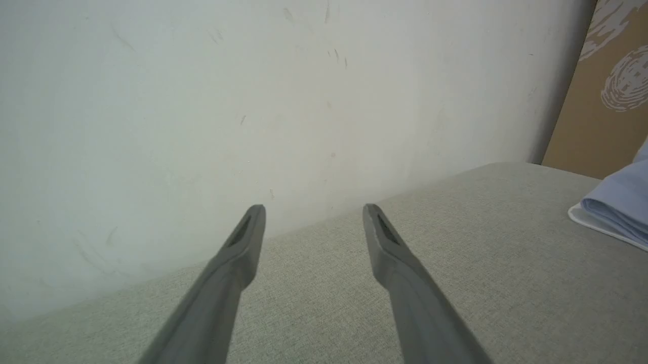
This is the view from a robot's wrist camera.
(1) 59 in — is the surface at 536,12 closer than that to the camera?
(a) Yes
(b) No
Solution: (a)
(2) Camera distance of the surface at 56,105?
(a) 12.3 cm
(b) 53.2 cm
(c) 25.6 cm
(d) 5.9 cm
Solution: (c)
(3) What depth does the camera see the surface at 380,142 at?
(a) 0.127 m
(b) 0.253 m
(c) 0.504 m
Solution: (c)
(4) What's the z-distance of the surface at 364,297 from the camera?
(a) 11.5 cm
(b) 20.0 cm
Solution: (b)
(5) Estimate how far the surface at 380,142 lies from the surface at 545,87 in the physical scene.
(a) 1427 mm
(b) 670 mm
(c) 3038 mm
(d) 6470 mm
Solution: (b)
